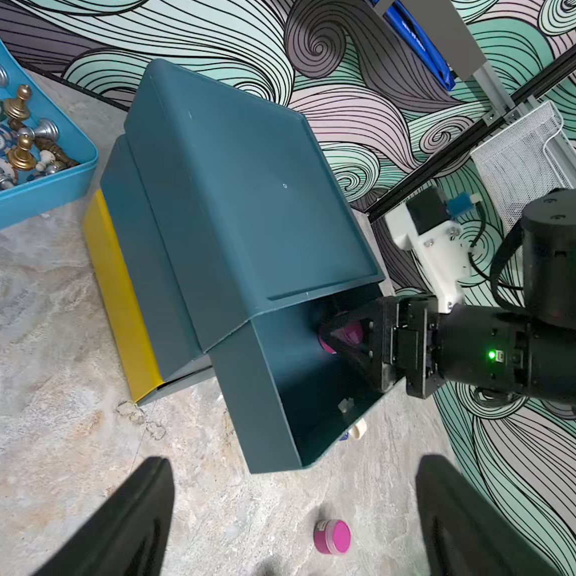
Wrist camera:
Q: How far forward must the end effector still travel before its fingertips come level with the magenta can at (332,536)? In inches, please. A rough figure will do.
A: 7 inches
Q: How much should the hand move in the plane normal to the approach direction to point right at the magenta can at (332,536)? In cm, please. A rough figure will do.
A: right: 4 centimeters and down: 35 centimeters
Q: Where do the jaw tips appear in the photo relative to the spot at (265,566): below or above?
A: above
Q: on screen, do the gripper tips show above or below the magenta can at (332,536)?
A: above
